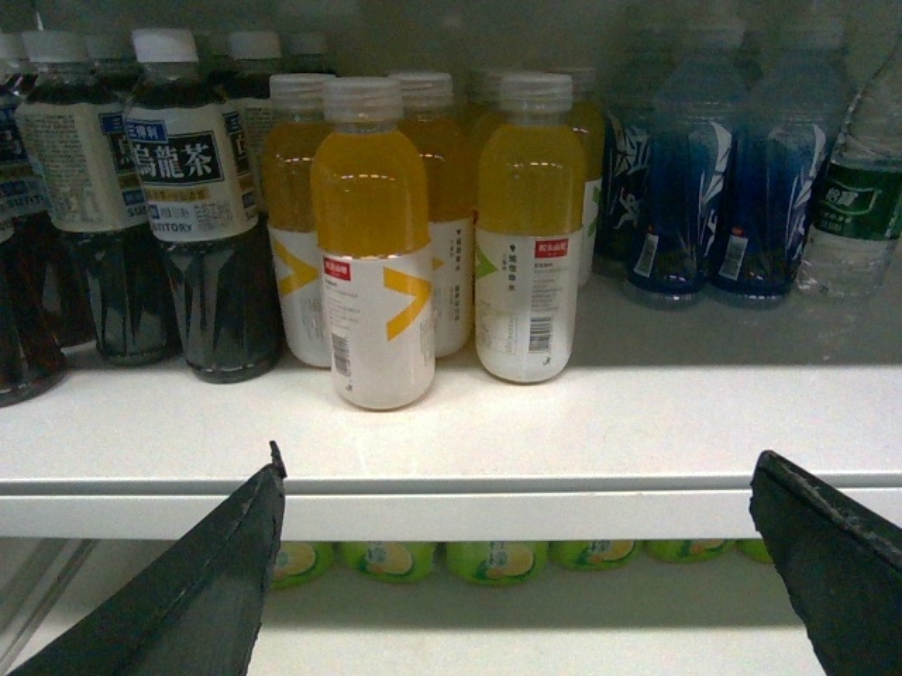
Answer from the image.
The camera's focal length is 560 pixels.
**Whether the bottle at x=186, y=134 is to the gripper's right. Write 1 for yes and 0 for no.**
0

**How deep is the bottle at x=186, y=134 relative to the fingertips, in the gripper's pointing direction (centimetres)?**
Approximately 24.3 centimetres.

